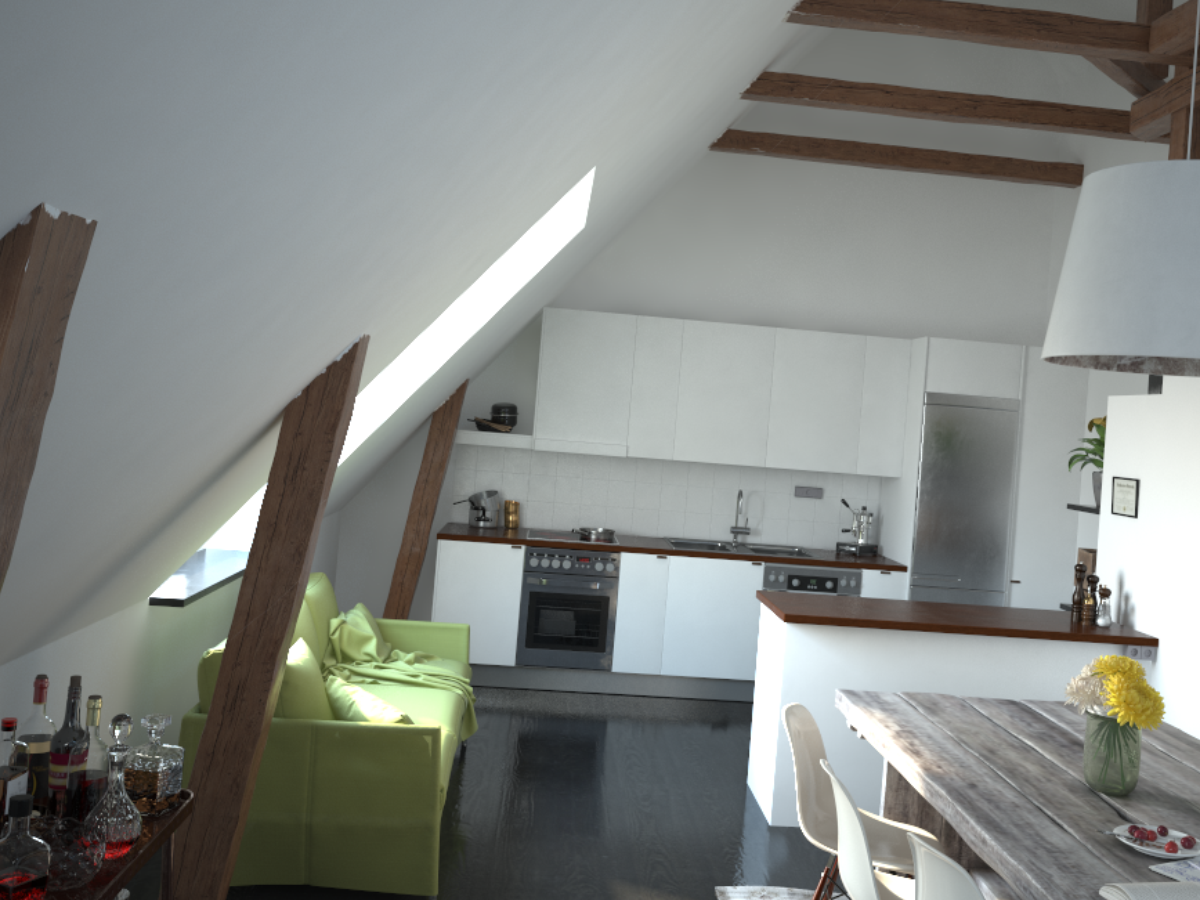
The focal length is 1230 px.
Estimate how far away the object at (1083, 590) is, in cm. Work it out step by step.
Opposite edges: (1082, 562), (1077, 622)
Real size ≈ 28.4 cm
Apparent size = √((1082 − 1077)² + (622 − 562)²) = 60 px
Depth = focal length × real size / apparent size = 1230 × 28.4 / 60 = 582.2 cm
